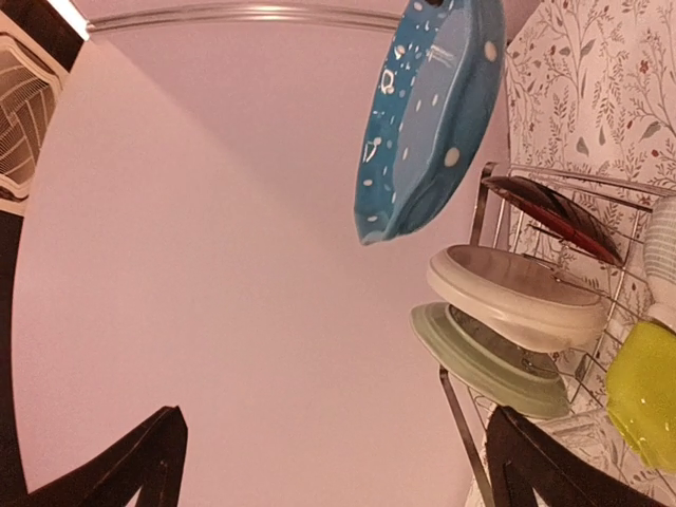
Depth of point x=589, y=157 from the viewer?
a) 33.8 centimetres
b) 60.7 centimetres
a)

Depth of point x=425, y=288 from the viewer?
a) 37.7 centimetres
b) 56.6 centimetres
b)

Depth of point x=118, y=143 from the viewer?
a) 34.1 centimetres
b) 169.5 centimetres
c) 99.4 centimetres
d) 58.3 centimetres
d)

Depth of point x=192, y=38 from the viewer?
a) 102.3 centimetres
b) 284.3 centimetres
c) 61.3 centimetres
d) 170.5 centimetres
c)

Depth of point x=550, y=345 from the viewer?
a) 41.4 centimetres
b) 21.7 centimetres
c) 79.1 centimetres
b)

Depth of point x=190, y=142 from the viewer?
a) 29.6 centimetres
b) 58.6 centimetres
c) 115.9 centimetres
b)

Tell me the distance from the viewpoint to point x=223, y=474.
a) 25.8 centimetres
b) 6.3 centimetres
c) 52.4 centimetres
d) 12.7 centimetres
c)

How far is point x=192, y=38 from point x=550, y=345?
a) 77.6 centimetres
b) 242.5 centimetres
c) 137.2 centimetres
a)

